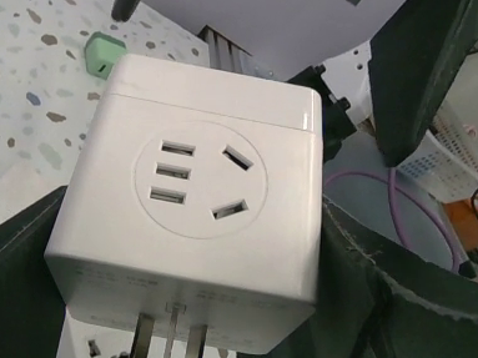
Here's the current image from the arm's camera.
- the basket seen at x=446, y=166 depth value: 88.7 cm
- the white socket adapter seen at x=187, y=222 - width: 5.6 cm
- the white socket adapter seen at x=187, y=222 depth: 10.5 cm
